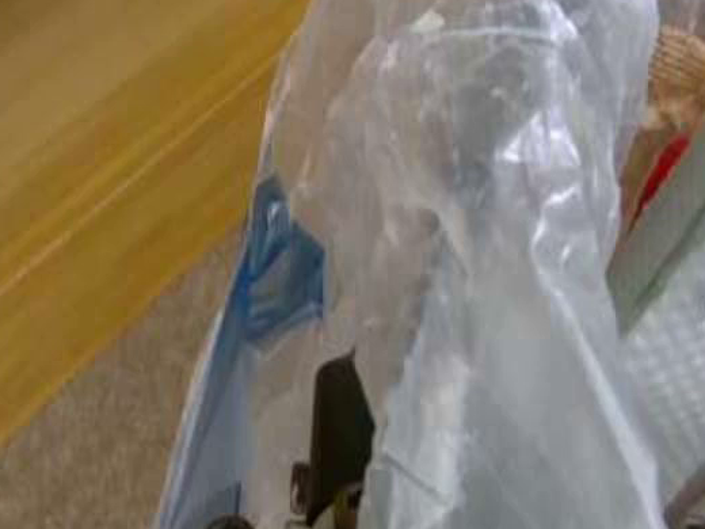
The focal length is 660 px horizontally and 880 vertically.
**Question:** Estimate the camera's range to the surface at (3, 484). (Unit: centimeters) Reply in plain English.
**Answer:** Approximately 41.9 centimetres.

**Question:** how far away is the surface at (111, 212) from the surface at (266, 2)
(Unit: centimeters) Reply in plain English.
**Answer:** Straight line: 16.7 centimetres.

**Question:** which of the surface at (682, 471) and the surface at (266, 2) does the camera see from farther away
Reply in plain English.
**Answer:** It's the surface at (266, 2).

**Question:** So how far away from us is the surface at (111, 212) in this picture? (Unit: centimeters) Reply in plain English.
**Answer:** Depth: 42.4 centimetres.

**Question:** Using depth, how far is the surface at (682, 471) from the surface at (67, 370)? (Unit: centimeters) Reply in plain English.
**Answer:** 40.7 centimetres or so.

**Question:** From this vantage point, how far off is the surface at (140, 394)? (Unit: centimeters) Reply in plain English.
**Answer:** I'd estimate 45.0 centimetres.

